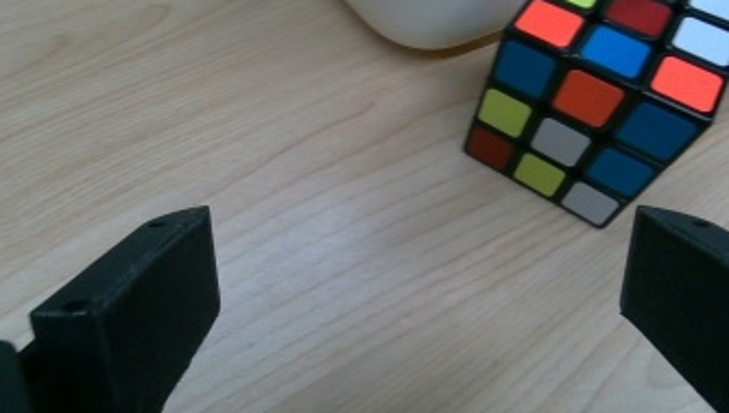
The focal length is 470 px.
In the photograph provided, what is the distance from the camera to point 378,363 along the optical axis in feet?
0.44

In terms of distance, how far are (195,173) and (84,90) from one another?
0.06 metres

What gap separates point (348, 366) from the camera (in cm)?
13.3

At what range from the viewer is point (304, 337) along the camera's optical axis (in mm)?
136

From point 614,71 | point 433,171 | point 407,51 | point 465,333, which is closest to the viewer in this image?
point 614,71

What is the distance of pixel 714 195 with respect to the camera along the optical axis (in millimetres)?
166

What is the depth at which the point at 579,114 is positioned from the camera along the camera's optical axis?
129mm

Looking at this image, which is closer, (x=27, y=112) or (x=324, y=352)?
(x=324, y=352)

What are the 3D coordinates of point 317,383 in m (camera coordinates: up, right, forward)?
(-0.049, -0.013, 0.130)

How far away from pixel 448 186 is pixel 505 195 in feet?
0.07

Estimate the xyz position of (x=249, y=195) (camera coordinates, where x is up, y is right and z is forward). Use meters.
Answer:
(0.004, -0.038, 0.160)

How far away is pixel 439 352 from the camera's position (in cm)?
13.6

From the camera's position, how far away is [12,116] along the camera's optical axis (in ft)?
0.57

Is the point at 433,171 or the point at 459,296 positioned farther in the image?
the point at 433,171

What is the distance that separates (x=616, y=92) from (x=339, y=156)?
0.09m

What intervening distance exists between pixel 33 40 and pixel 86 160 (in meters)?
0.07

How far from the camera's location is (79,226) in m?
0.15
